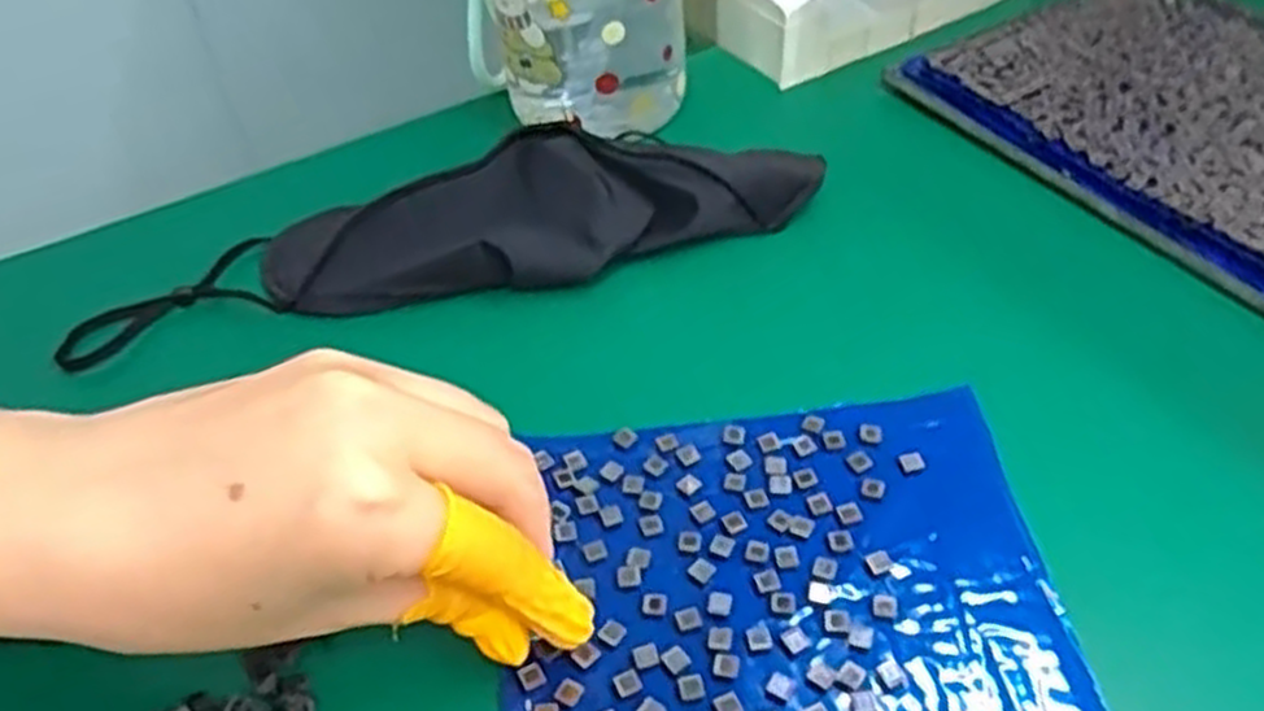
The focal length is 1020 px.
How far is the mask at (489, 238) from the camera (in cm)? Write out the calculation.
Edges: (86, 321), (814, 195)
Physical size ≈ 27.7 cm
Apparent size = √((814 - 86)² + (321 - 195)²) = 739 px
Distance from the camera = focal length × physical size / apparent size = 1020 × 27.7 / 739 = 38.2 cm
